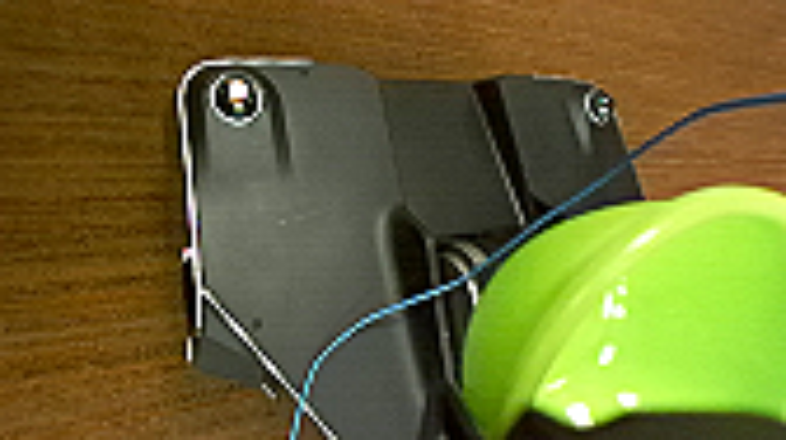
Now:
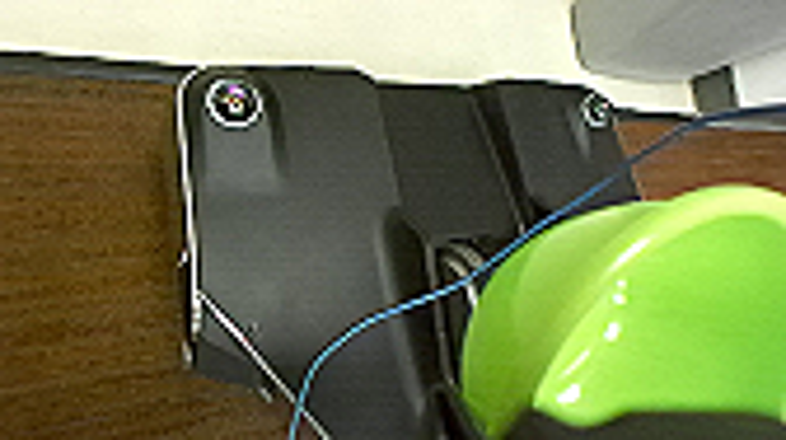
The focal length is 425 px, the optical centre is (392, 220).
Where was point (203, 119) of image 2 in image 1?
[206, 118]
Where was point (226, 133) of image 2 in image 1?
[228, 128]
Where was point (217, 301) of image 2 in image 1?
[220, 298]
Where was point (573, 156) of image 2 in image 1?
[573, 151]
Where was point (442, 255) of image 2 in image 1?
[442, 250]
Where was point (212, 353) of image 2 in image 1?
[213, 348]
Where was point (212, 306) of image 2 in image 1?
[213, 301]
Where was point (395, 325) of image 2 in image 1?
[398, 320]
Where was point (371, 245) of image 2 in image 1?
[373, 241]
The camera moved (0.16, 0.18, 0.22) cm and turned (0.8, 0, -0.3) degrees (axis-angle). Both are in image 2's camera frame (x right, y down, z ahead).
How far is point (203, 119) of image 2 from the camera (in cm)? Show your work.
Match in image 1: (206, 118)
Lens distortion: small
Without the rotation = (206, 118) rotated by (-0.8, 0, 0.3) degrees = (207, 123)
Shift in x = 207 - 203 = 4 px, too small to triangulate
Depth ≈ 43.7 cm
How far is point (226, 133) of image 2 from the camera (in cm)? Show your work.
Match in image 1: (228, 128)
Lens distortion: small
Without the rotation = (228, 128) rotated by (-0.8, 0, 0.3) degrees = (229, 133)
Shift in x = 229 - 226 = 3 px, too small to triangulate
Depth ≈ 44.4 cm
